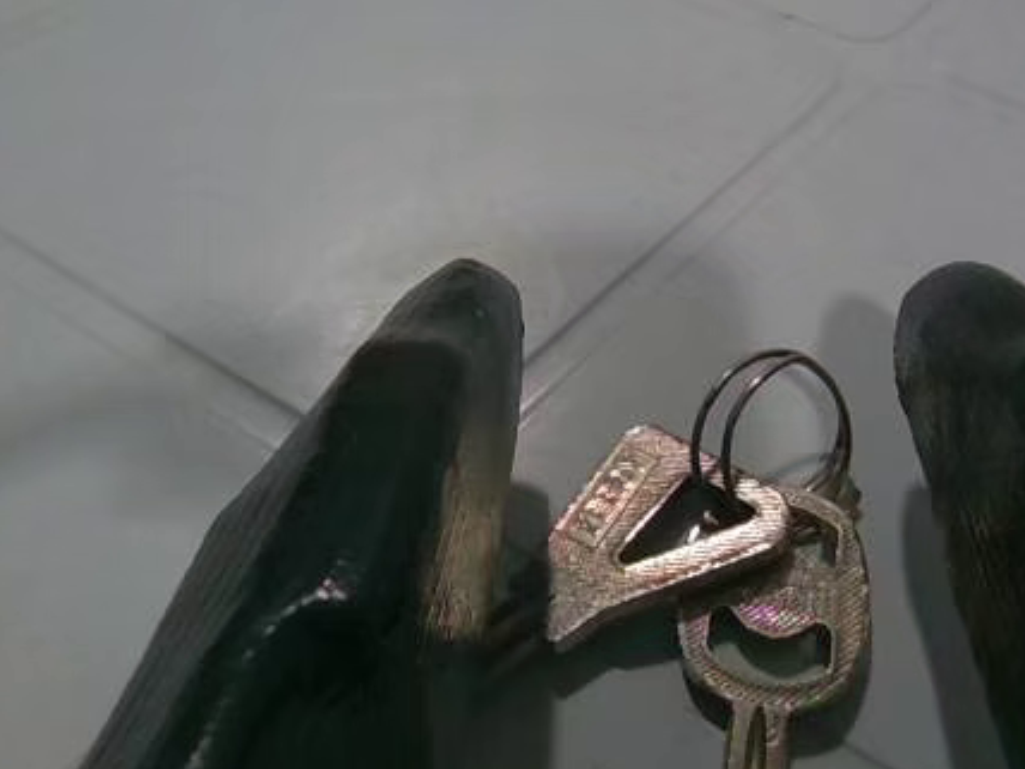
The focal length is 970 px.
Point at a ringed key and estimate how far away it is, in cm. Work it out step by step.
Location: (803, 595)
Endpoints: (681, 621), (836, 696)
Apparent span = sqrt((836 - 681)^2 + (696 - 621)^2) = 172 px
True span: about 1.6 cm
Distance = focal length * true span / apparent span = 970 * 1.6 / 172 = 9.0 cm
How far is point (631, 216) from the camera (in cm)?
13.9
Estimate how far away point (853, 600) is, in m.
0.10
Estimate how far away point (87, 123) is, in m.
0.14
